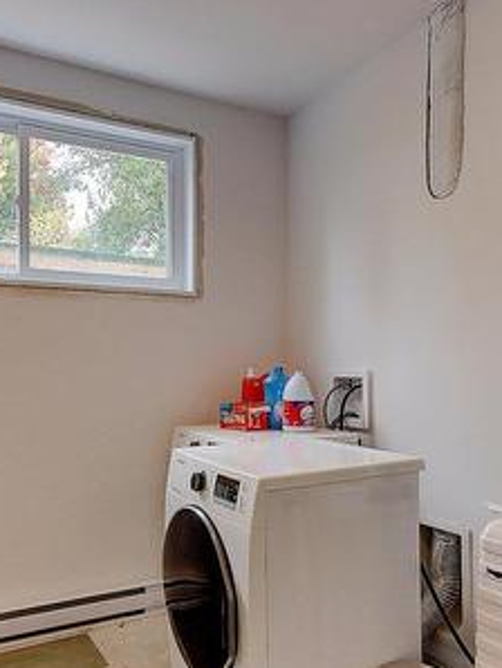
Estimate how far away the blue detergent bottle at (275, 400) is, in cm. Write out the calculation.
Endpoints: (279, 363), (270, 429)
True span ~ 29.4 cm
Span in the image = sqrt((279 - 270)**2 + (429 - 363)**2) = 67 px
Focal length ~ 580 px
Distance = focal length * true span / span in the image = 580 * 29.4 / 67 = 254.5 cm
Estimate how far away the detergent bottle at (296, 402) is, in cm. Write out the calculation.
Endpoints: (298, 370), (298, 428)
True span ~ 24.3 cm
Span in the image = 428 - 370 = 58 px
Distance = focal length * true span / span in the image = 580 * 24.3 / 58 = 243.0 cm
